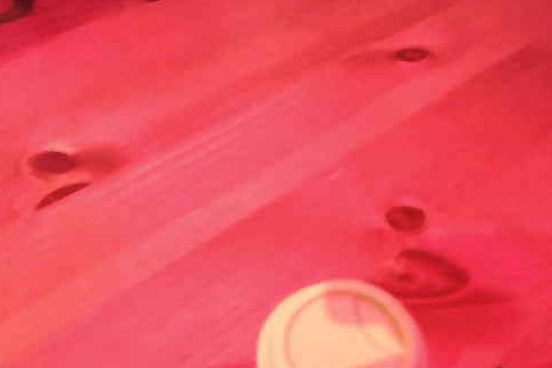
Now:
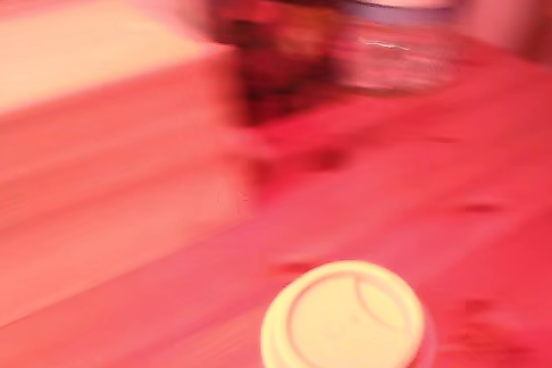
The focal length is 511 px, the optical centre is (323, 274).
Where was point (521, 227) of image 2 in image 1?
[476, 82]
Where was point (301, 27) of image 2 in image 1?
out of view
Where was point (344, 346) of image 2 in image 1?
moved
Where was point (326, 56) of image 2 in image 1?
out of view
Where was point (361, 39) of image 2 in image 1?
out of view
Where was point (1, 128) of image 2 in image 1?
out of view
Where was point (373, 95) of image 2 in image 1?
out of view
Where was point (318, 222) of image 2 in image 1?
[130, 78]
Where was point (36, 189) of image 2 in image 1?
out of view
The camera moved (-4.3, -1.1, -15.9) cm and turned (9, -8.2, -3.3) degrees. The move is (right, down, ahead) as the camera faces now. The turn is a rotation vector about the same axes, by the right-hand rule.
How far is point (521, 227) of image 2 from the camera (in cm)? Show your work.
In image 1: (476, 82)
Lens distortion: small
Without the rotation = (476, 82) rotated by (-9, 8.2, 3.3) degrees = (560, 172)
Parallax in y = 172 - 227 = -55 px
Pixels from centre = 172 - 274 = -102 px
Depth = (focal length * move down - pixels from centre * move ahead) / parallax = (511 * (-1.1) - (-102) * (-15.9)) / (-55) = (-562.1 - 1621.8) / (-55) = -2183.9 / (-55) = 39.7 cm
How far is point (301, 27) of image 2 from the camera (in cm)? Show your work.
In image 1: out of view, so can't triangulate
Estimated depth ≈ 53.1 cm
